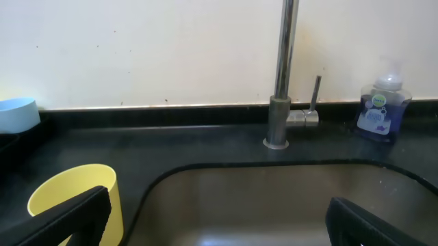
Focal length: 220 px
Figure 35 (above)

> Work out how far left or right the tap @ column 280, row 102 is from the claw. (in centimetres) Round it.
8 centimeters right
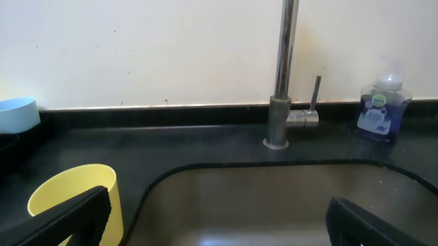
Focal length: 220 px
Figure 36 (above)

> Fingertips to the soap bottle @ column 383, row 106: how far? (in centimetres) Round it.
Approximately 38 centimeters
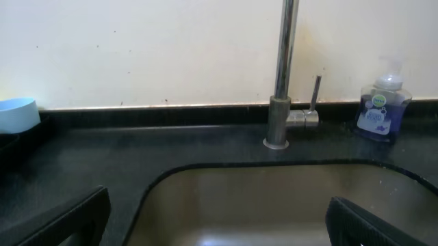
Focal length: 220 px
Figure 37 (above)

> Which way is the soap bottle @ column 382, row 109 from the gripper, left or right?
Right
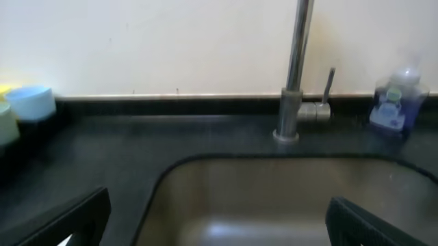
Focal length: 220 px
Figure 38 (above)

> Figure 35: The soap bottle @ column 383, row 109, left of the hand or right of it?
Right
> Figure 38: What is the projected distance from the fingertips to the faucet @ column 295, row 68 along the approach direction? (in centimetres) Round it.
Approximately 26 centimeters
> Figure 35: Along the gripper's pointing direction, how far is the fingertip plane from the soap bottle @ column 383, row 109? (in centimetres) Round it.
Approximately 26 centimeters
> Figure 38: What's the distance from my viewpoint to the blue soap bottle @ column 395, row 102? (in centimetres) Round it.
Approximately 35 centimeters
